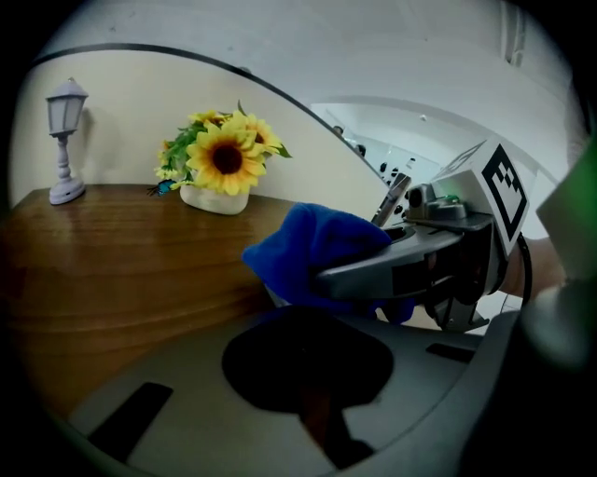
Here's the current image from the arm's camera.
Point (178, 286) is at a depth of 103 millimetres.
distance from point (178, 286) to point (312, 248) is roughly 127 millimetres
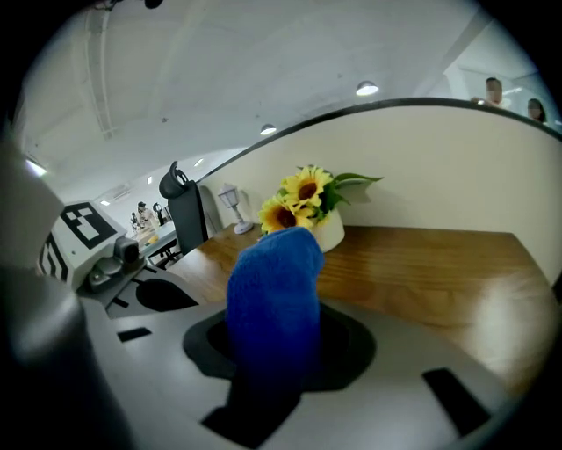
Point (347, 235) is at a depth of 297 millimetres.
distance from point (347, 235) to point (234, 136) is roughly 5138 millimetres
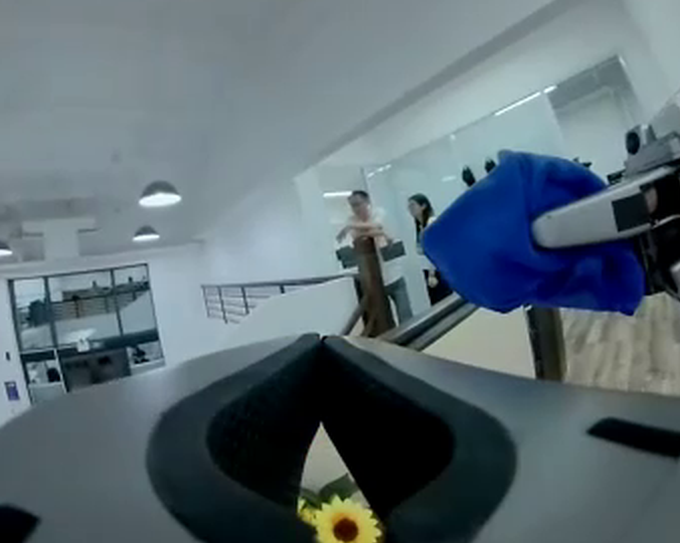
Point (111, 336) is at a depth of 5682 millimetres.
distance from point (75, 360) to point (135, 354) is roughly 1335 millimetres
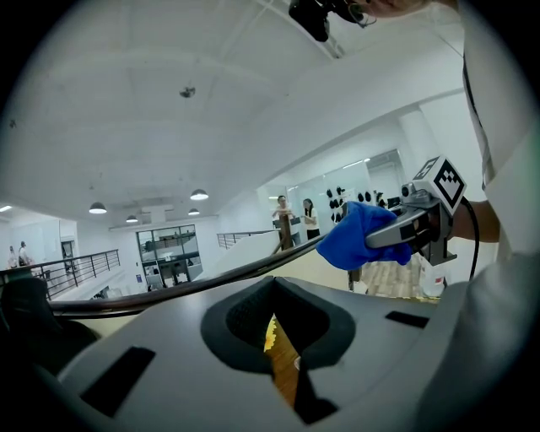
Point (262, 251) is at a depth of 2339 millimetres.
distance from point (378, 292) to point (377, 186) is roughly 2667 millimetres
